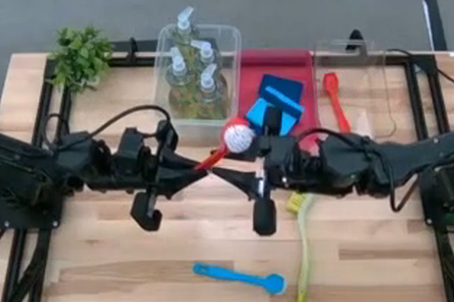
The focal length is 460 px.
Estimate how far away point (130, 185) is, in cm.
74.0
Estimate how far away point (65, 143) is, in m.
0.70
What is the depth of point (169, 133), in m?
0.79
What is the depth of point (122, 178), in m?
0.74
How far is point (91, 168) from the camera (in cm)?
70.7
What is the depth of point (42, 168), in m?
0.75
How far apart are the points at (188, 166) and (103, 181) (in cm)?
14.3
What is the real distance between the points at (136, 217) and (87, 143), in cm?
13.2
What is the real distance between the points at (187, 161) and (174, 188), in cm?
5.0
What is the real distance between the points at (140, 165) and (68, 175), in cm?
11.9
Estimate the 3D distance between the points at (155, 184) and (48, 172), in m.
0.19
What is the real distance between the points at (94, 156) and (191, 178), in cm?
15.2
